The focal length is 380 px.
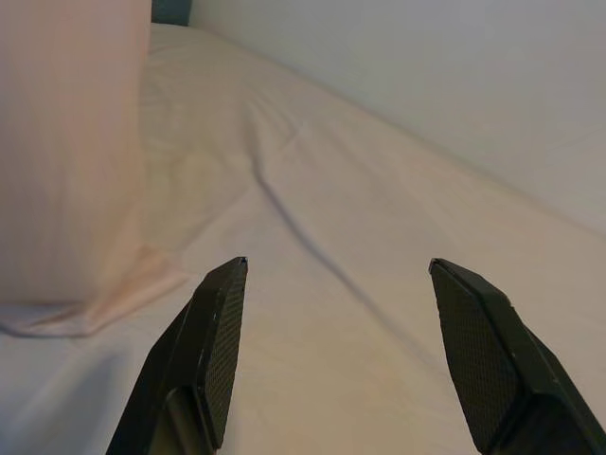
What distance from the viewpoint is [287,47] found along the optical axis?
0.85 meters

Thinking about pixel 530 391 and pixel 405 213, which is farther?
pixel 405 213

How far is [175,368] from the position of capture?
0.07 meters

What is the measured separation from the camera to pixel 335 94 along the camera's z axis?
0.86m

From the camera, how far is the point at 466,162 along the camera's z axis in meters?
0.81

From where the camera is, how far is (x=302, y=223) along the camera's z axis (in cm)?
36.7

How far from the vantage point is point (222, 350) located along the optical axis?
0.08 meters

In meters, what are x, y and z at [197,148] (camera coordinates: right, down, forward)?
(-0.114, -0.081, 0.419)

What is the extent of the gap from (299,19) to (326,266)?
2.258 feet

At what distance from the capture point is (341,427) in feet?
0.67

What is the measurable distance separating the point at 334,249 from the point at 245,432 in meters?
0.19

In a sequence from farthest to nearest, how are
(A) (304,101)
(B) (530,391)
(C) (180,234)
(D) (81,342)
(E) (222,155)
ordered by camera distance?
1. (A) (304,101)
2. (E) (222,155)
3. (C) (180,234)
4. (D) (81,342)
5. (B) (530,391)

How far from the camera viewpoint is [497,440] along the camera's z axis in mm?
74

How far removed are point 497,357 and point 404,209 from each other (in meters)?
0.43

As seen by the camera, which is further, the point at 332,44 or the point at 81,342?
the point at 332,44

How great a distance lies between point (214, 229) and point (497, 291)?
0.822 feet

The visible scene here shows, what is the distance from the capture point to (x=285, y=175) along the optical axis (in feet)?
1.44

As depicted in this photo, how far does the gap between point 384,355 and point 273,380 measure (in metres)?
0.09

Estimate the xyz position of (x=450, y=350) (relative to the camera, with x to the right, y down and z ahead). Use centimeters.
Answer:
(3.7, 3.2, 9.6)

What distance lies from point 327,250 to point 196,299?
263mm

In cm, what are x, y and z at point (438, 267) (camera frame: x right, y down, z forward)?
(3.8, 1.3, 10.7)

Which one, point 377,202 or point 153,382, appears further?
point 377,202

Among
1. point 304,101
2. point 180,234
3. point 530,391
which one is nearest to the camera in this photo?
point 530,391
